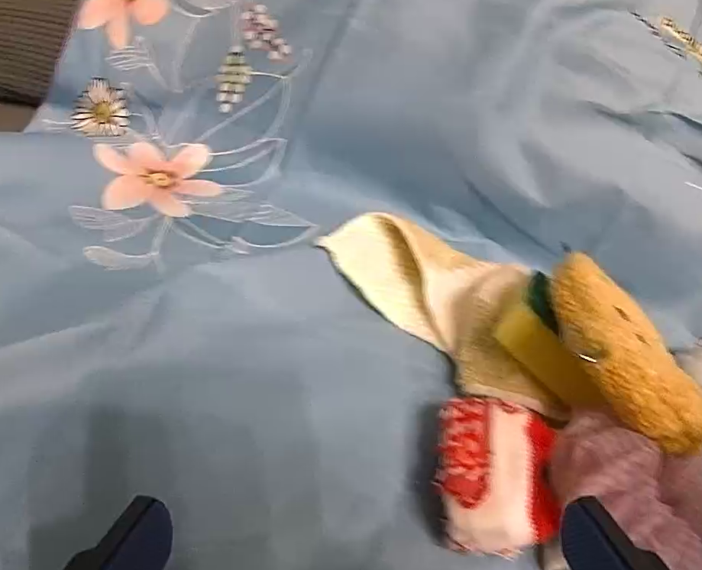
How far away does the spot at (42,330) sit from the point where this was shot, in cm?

19.1 cm

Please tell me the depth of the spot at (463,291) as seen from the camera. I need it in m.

0.292 m

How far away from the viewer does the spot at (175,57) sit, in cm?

34.9 cm

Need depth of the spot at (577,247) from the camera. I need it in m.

0.367 m

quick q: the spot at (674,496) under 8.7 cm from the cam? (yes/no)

No

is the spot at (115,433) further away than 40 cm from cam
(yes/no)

No

